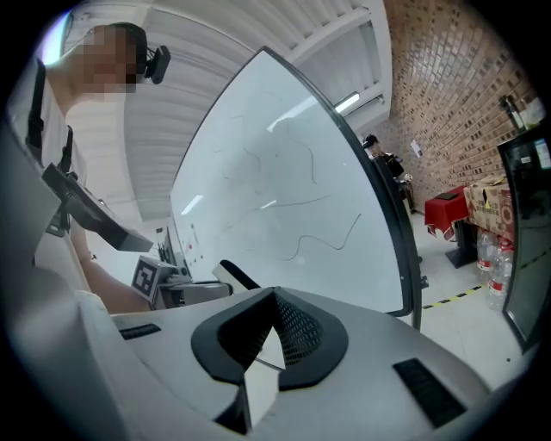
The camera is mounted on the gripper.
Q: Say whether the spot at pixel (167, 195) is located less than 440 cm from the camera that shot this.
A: Yep.
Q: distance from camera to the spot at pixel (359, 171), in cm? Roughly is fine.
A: About 22 cm.
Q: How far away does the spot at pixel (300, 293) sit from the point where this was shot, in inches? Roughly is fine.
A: About 4 in.
